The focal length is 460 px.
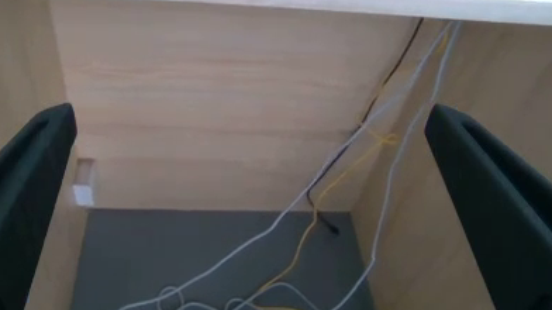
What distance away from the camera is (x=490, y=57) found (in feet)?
2.591

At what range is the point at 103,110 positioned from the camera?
94.9cm

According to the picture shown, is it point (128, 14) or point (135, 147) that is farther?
point (135, 147)

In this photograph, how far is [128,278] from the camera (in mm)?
1085

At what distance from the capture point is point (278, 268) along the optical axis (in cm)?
118.3

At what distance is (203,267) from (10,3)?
0.760 m

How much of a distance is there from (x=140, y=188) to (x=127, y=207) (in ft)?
0.290

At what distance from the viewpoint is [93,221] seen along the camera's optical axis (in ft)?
3.752

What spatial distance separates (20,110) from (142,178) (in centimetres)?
49.6

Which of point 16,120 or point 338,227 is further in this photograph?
point 338,227

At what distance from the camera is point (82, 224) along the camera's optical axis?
111.4cm

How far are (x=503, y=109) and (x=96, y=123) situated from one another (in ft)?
2.545

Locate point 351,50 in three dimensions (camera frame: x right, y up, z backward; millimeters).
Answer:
(140, 203, -919)

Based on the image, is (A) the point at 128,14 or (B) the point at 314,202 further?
(B) the point at 314,202

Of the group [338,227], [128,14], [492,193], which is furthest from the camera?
[338,227]

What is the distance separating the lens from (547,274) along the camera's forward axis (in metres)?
0.093

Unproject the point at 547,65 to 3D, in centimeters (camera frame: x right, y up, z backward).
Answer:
(37.2, 12.5, -68.9)

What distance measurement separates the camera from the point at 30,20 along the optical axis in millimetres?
668

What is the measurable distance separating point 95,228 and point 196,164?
313 millimetres

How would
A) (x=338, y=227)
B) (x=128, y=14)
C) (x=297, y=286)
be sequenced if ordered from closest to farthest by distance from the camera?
(x=128, y=14), (x=297, y=286), (x=338, y=227)

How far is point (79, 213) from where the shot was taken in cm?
108.3

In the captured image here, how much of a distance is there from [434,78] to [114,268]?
32.65 inches

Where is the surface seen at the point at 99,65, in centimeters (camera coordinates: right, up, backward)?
(-34.9, 17.4, -86.5)
